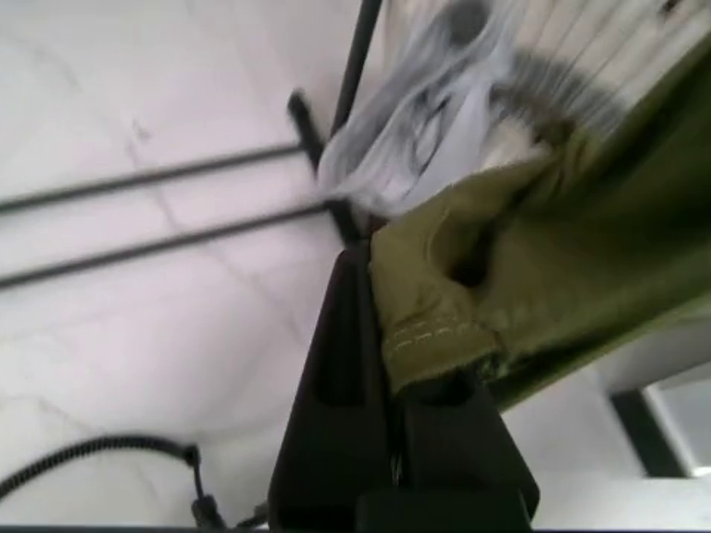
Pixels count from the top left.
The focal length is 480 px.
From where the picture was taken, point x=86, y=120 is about 89.6 centimetres away.
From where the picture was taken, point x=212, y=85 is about 99.0 centimetres away.
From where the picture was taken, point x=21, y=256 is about 76.9 centimetres away.
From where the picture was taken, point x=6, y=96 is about 88.2 centimetres away.
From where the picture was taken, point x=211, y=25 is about 105.6 centimetres away.
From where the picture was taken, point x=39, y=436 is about 67.7 centimetres away.
